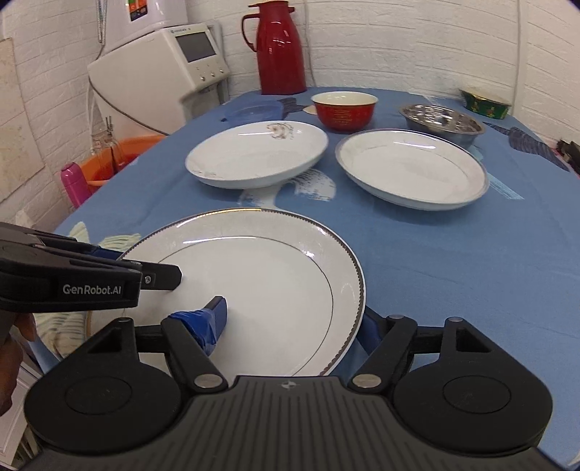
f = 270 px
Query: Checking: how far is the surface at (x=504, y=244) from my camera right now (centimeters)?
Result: 19.8cm, roughly.
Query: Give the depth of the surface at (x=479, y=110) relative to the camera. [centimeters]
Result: I'd estimate 51.8cm.
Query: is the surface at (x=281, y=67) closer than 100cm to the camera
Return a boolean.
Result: True
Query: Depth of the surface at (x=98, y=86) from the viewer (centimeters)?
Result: It's 65.7cm away.
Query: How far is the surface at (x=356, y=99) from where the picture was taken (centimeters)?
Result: Its depth is about 42.5cm.
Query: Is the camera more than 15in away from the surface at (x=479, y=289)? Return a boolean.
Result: False
